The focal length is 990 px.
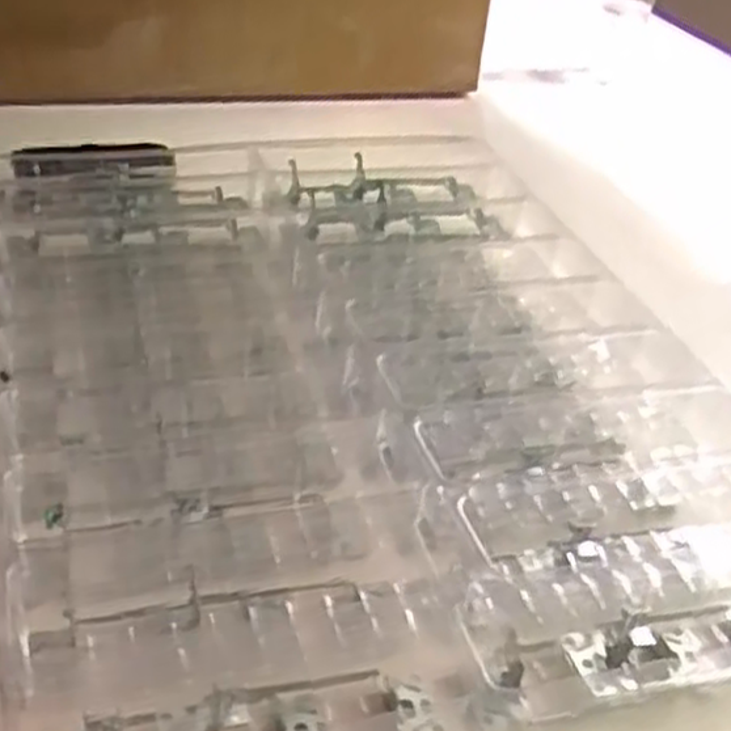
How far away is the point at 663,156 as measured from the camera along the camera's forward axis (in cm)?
106.1

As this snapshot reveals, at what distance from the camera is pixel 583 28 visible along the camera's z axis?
1.31 meters

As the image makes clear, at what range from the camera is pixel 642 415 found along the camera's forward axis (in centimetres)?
49.5

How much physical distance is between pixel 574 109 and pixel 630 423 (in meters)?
0.59

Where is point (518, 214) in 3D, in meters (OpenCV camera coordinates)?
(0.097, -0.096, 0.630)

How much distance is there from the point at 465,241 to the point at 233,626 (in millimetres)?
323

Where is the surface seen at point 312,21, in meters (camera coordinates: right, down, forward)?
(-0.044, -0.285, 0.830)

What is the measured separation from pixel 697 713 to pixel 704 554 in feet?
0.24

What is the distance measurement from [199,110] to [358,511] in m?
0.56

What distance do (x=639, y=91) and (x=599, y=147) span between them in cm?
6.7

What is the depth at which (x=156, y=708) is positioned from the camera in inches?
14.46

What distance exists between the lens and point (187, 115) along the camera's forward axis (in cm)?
88.2

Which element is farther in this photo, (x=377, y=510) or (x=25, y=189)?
(x=25, y=189)

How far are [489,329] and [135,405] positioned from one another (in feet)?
0.66

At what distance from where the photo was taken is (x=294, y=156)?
0.67 meters

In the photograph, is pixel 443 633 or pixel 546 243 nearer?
pixel 443 633

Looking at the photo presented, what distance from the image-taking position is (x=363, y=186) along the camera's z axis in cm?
65.3

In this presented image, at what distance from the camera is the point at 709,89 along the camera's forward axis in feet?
3.38

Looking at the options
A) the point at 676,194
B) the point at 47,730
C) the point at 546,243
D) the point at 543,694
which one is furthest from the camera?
the point at 676,194

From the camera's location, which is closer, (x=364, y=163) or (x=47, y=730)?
(x=47, y=730)

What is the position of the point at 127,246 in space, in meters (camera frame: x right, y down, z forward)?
(-0.141, -0.070, 0.592)

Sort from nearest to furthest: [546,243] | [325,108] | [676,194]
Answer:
[546,243], [325,108], [676,194]

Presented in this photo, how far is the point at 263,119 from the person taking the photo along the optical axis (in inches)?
35.36
